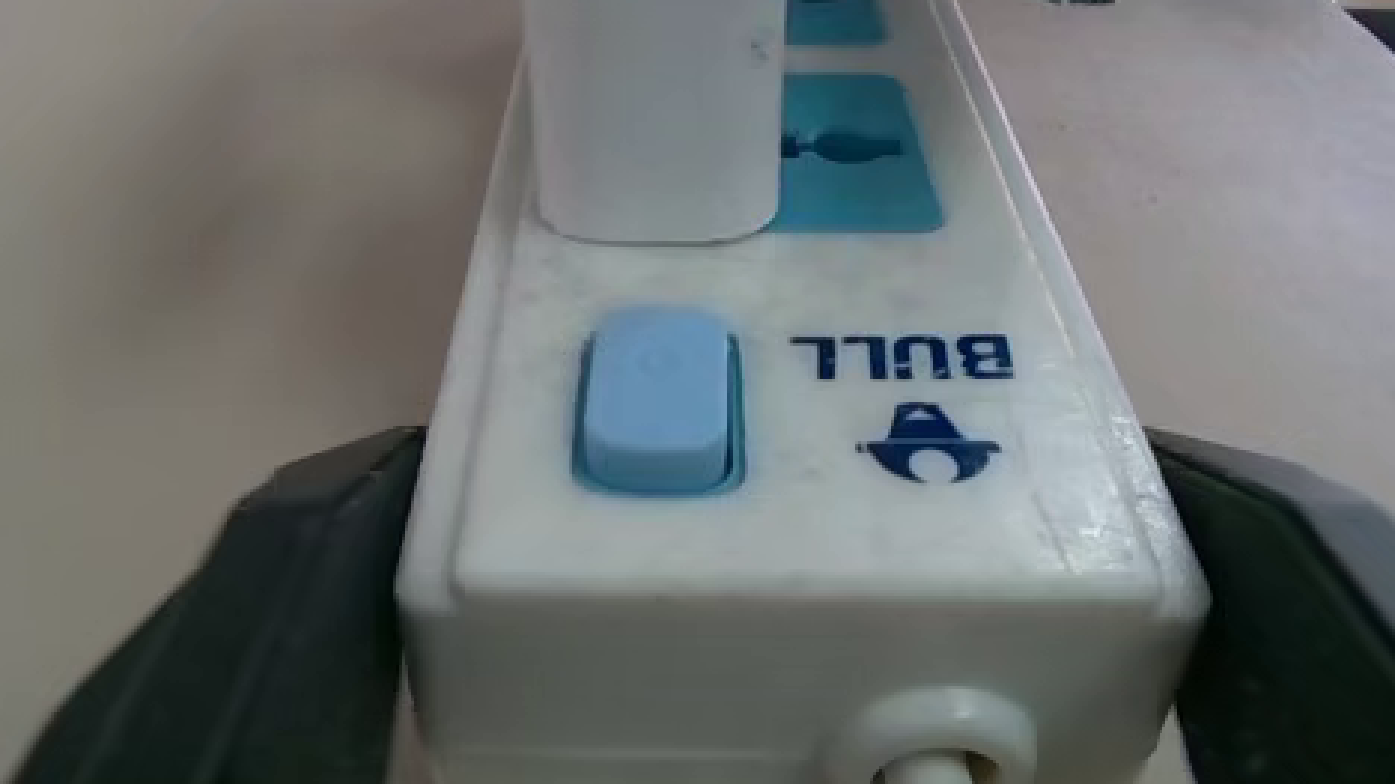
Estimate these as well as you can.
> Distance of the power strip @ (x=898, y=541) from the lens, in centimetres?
roughly 8.6 cm
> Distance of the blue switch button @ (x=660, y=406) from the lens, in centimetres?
roughly 9.2 cm
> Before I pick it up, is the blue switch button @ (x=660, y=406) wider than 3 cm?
no
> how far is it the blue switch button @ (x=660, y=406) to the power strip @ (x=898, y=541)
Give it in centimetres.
roughly 2.1 cm
